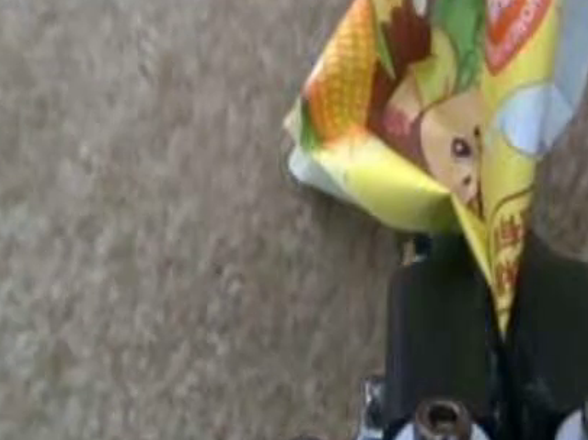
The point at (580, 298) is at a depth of 4 inches.
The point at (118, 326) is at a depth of 5 inches.
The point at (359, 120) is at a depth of 5 inches.
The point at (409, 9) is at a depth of 5 inches.
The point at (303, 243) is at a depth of 5 inches.
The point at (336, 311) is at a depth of 5 inches.
